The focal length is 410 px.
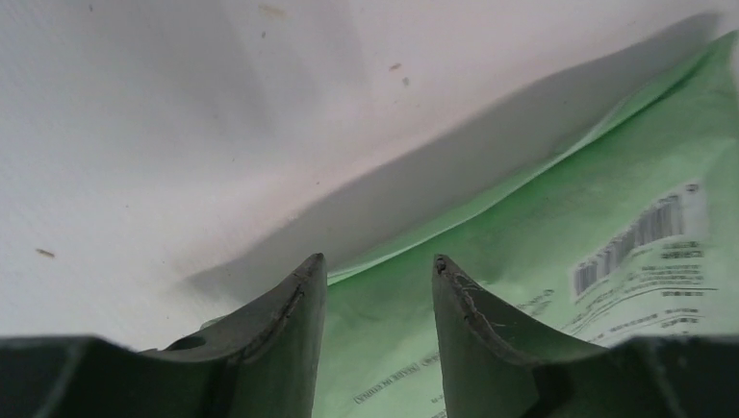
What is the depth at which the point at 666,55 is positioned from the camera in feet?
0.60

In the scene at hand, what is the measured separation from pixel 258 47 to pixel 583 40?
0.444 feet

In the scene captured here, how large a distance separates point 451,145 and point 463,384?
11.9cm

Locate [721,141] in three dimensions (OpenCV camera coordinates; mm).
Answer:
(149, -29, 169)

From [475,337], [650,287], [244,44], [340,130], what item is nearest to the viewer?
[475,337]

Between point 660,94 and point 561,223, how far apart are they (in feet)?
0.23

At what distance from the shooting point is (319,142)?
17.3 centimetres

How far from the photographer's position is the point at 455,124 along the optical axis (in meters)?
0.18

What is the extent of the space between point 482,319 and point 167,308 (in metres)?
0.16

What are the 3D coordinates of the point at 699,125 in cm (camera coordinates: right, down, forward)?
(13.9, -3.5, 16.8)

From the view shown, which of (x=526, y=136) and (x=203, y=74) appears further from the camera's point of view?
(x=526, y=136)

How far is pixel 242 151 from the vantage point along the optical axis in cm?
16.9

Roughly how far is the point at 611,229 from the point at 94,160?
20.9cm

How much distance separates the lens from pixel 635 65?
0.18 m

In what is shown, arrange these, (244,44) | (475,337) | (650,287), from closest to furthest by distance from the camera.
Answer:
(475,337), (244,44), (650,287)

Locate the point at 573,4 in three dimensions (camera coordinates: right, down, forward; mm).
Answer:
(84, -84, 166)

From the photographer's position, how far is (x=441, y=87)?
0.17 m

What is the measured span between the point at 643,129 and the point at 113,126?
0.696 feet

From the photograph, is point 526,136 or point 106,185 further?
point 526,136

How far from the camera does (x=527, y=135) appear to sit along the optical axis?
0.621 feet

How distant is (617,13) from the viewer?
0.563ft

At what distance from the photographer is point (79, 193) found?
165 mm

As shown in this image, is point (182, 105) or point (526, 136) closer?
point (182, 105)
